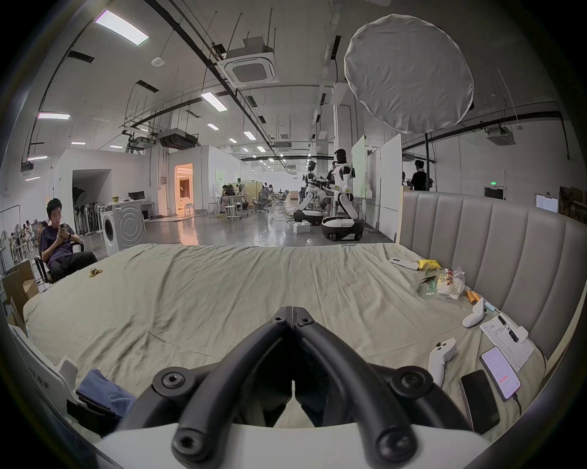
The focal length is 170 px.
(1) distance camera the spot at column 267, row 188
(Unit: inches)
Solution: 269.3
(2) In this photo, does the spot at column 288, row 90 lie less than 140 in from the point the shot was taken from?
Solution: No
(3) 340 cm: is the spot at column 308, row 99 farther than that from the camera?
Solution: Yes
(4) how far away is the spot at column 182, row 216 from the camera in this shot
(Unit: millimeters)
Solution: 5834
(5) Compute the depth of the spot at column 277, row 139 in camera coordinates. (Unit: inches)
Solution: 292.3
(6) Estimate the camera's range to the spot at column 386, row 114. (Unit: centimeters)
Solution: 88.0
